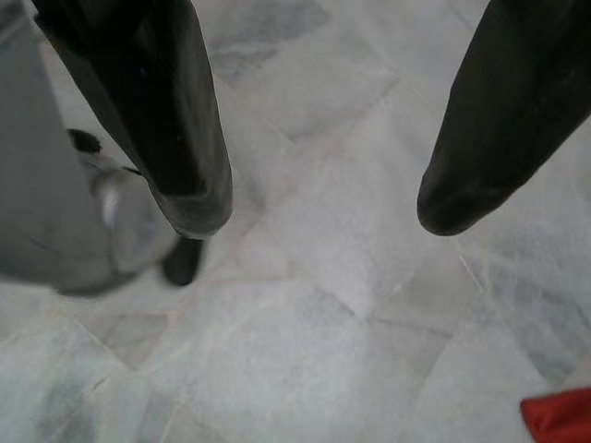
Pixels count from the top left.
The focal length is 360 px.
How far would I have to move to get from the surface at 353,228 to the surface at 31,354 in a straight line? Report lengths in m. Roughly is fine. 0.54m
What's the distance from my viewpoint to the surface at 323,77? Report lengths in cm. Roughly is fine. 66cm
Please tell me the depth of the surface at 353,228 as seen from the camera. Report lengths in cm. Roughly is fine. 63cm
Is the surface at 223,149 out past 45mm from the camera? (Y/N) Y
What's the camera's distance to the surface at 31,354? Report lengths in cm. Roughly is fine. 55cm
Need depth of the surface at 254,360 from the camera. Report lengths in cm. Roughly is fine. 58cm
